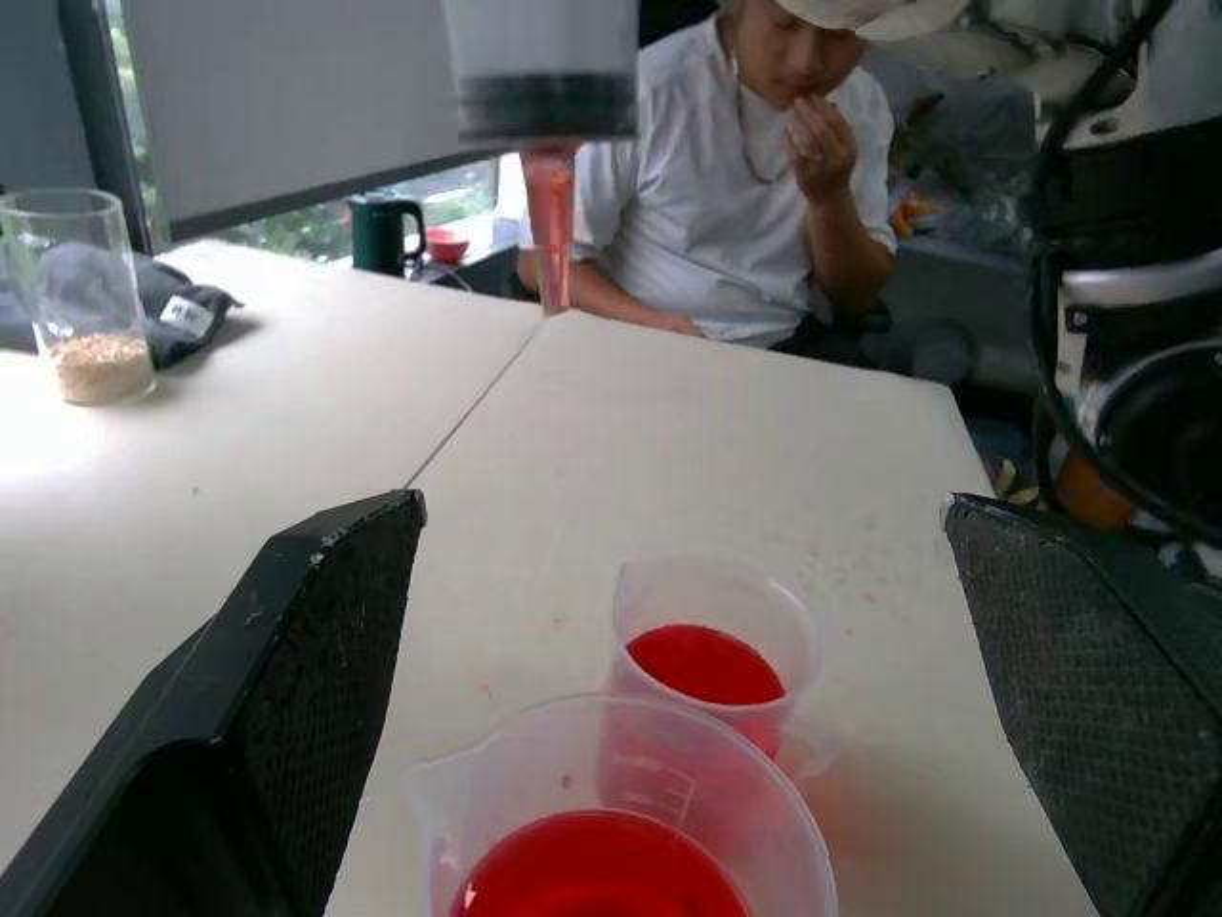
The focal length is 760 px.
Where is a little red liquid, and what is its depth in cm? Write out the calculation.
Pixel: (575, 864)
Edges: (478, 864), (715, 864)
Size in the image = 715 − 478 = 237 px
Actual size ≈ 6.9 cm
Distance from the camera = focal length × actual size ÷ size in the image = 760 × 6.9 ÷ 237 = 22.1 cm
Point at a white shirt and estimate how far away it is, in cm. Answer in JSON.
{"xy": [701, 239], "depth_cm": 103.2}
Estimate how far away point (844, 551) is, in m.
0.459
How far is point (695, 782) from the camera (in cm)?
21.4
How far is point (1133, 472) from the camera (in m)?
0.229
